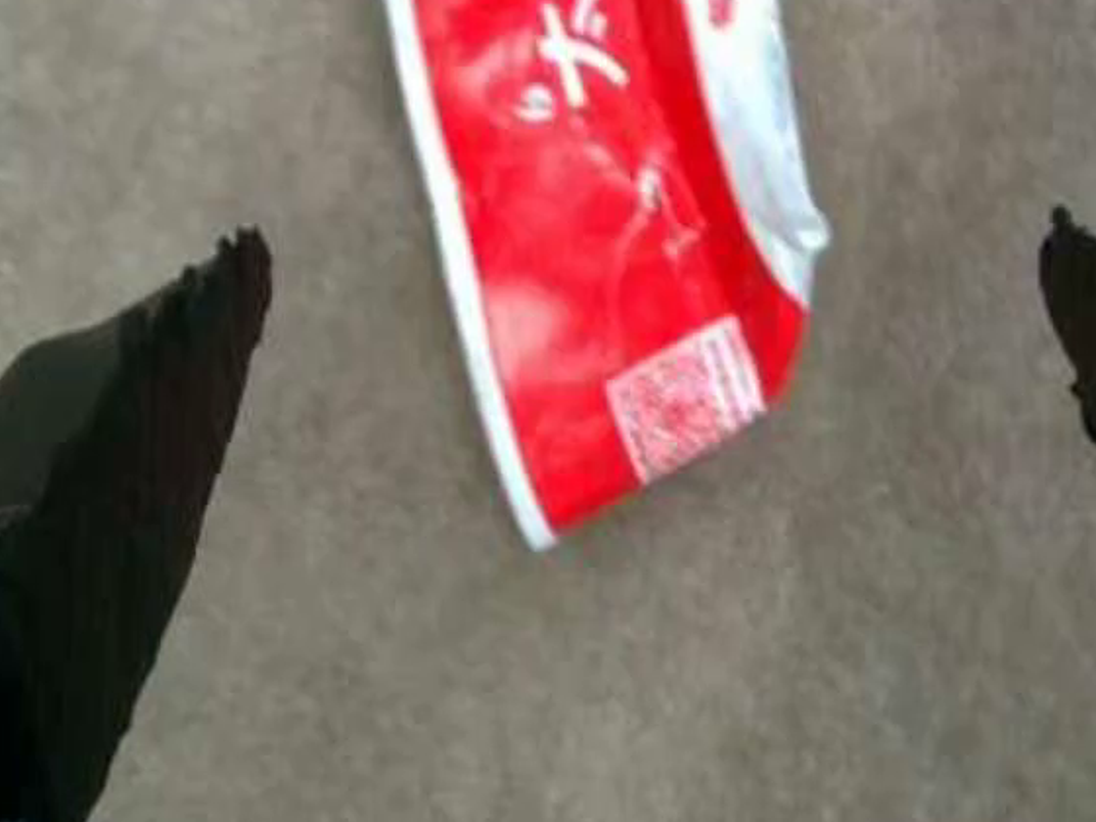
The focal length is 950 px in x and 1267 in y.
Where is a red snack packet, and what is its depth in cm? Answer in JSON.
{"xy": [584, 136], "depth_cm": 23.9}
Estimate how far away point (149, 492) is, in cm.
9.3
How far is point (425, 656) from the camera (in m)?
0.247
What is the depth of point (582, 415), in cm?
23.6
